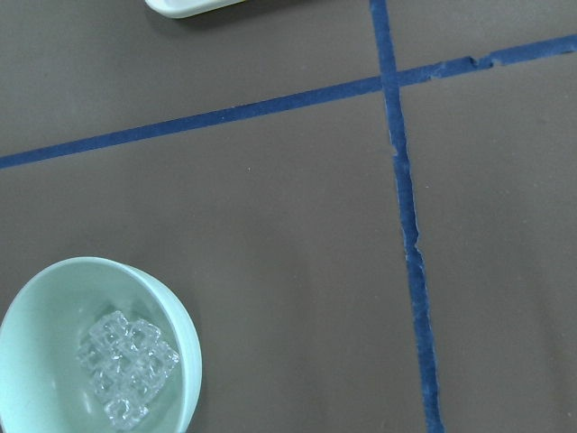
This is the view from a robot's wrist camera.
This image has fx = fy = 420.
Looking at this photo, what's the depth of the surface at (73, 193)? I'd estimate 0.323 m.
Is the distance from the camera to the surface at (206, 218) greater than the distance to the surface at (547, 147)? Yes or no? yes
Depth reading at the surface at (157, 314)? The depth is 0.285 m.
